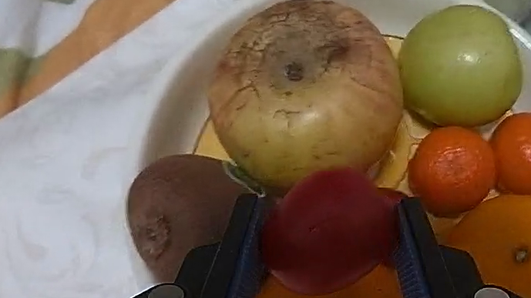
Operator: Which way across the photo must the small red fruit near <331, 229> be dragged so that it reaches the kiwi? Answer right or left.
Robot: left
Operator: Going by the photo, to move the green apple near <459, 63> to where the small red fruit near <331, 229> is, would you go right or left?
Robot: left
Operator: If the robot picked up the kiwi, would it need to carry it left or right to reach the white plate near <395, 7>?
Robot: right
